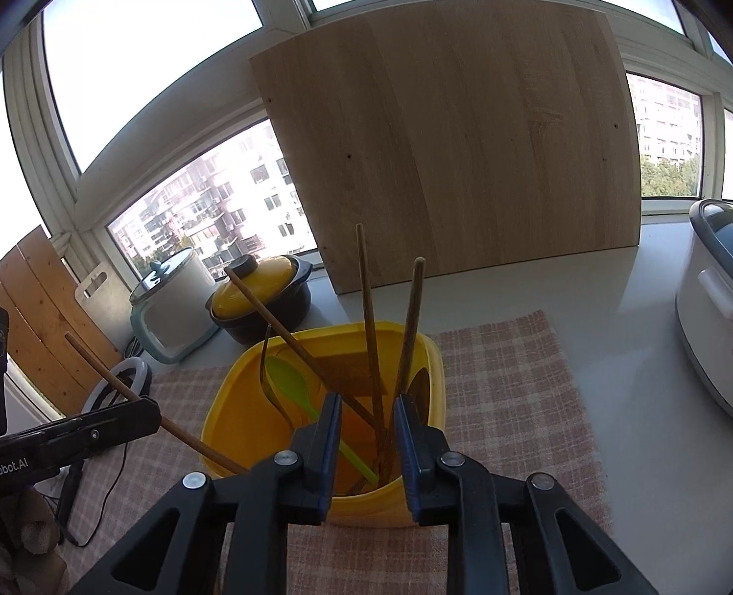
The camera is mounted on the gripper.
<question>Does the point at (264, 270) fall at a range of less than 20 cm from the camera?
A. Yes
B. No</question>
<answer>B</answer>
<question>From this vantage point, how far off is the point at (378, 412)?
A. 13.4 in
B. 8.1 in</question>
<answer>B</answer>
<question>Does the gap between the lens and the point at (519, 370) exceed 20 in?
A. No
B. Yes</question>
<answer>A</answer>
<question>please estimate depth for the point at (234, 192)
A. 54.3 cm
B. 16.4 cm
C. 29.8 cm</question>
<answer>A</answer>
